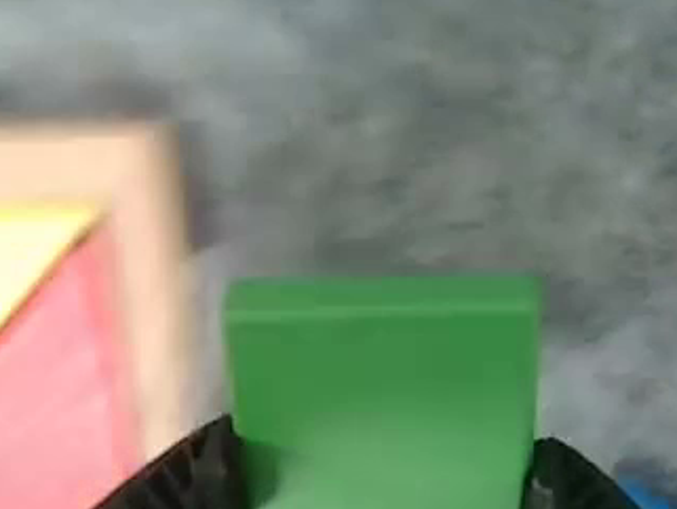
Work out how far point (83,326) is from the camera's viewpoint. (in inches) It's 5.1in away.
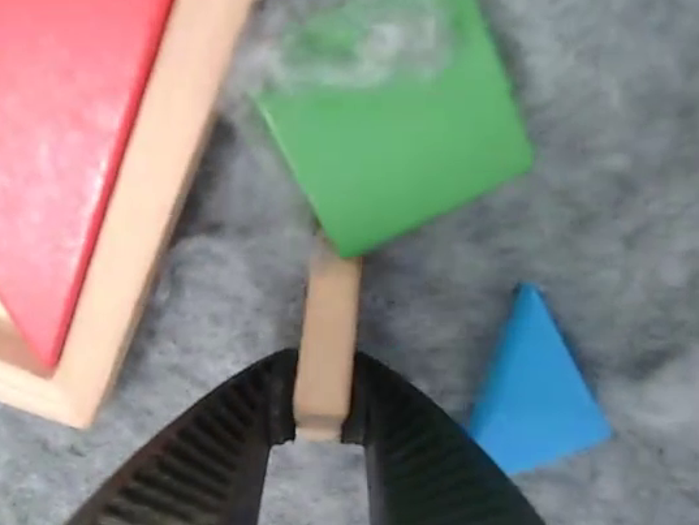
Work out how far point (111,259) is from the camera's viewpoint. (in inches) It's 4.0in away.
